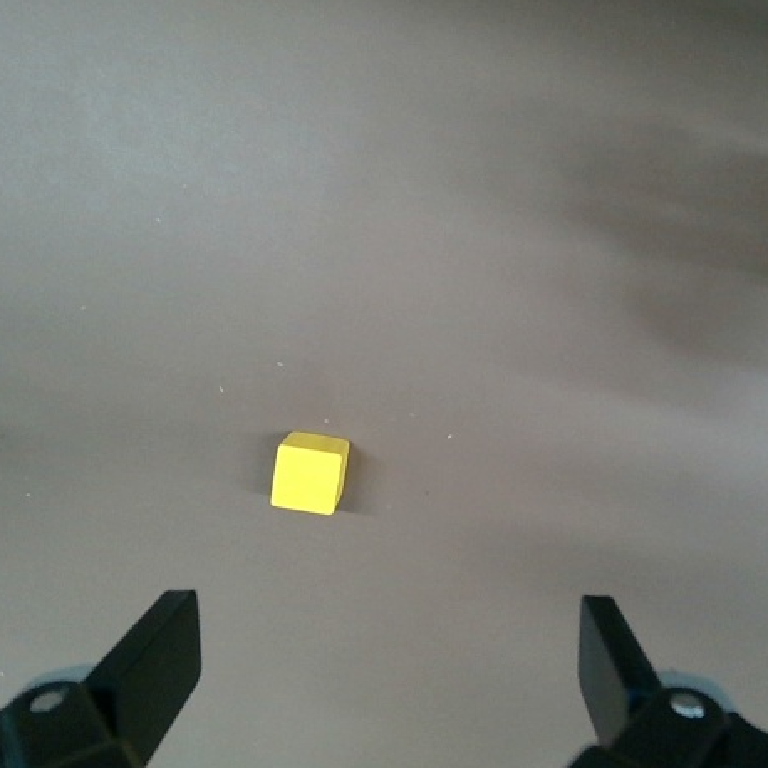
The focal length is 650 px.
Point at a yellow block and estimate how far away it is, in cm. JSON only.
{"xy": [312, 460], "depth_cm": 49.4}
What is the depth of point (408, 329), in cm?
52.7
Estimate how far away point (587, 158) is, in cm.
50.5
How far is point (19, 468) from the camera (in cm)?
54.9
